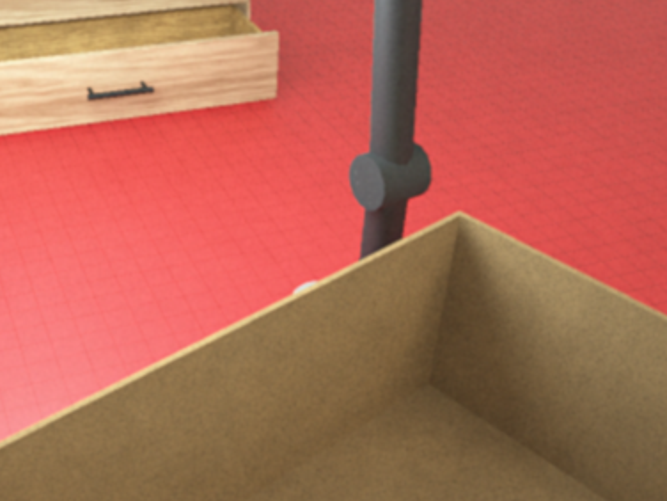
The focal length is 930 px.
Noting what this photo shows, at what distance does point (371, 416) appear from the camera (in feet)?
3.247

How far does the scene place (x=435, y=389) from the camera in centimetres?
104.3

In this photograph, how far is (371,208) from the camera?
1.058 metres

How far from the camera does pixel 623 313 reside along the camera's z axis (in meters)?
0.839

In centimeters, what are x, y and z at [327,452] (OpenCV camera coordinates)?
(-0.6, 20.7, 94.6)

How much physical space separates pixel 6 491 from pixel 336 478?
0.367 meters

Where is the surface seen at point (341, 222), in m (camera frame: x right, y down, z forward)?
(0.010, -0.038, 1.341)

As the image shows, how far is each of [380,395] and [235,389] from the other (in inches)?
9.34

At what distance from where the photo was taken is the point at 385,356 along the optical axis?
95.4cm

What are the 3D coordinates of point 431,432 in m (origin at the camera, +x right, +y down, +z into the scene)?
(0.104, 0.192, 0.984)

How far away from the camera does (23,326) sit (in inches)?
42.77

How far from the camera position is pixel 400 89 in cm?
100.4

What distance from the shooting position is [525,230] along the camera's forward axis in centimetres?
136.1

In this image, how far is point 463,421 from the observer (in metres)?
1.002
